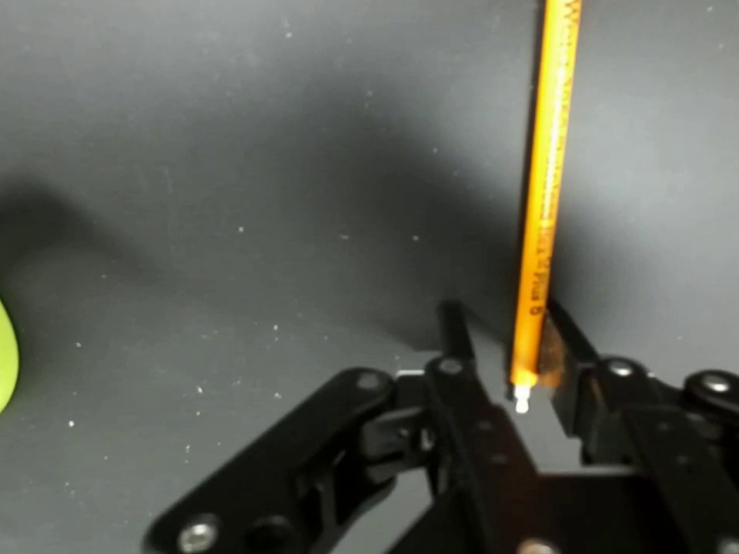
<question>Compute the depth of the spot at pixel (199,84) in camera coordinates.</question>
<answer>14.7 cm, roughly.</answer>
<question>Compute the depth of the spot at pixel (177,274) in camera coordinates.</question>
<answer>16.8 cm, roughly.</answer>
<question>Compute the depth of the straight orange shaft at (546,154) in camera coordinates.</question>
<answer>14.5 cm, roughly.</answer>
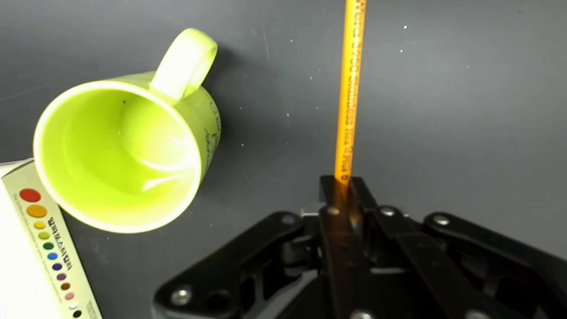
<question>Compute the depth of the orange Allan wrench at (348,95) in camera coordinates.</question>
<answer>14.3 cm, roughly.</answer>
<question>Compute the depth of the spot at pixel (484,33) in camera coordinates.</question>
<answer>25.3 cm, roughly.</answer>
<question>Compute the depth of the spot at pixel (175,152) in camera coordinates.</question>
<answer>26.4 cm, roughly.</answer>
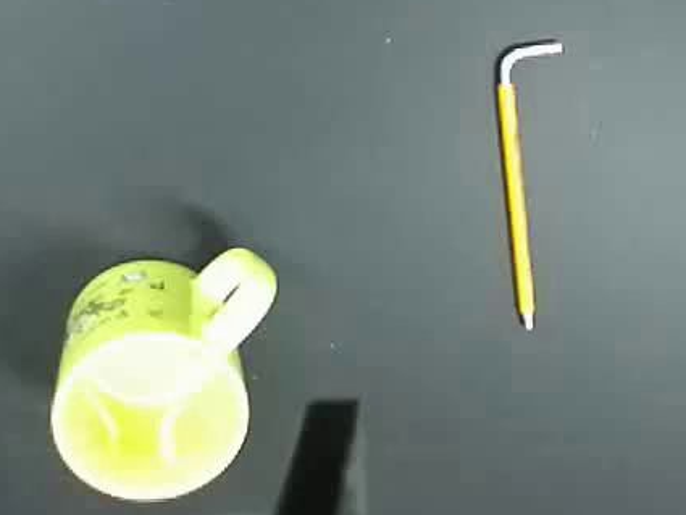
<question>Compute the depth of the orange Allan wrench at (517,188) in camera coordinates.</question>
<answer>63.5 cm, roughly.</answer>
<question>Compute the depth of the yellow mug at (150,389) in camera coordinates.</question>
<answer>61.9 cm, roughly.</answer>
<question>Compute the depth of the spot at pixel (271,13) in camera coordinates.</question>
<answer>58.6 cm, roughly.</answer>
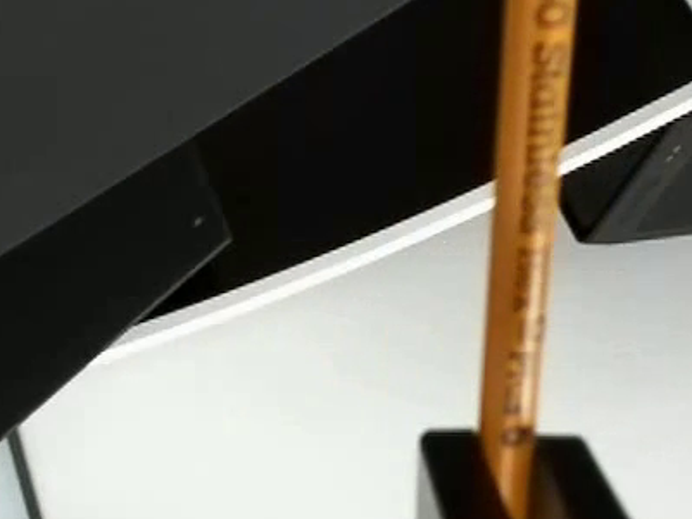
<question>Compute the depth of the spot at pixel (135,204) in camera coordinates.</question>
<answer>89.4 cm, roughly.</answer>
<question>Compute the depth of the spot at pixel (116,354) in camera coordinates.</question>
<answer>117.6 cm, roughly.</answer>
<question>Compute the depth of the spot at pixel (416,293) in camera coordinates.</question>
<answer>136.1 cm, roughly.</answer>
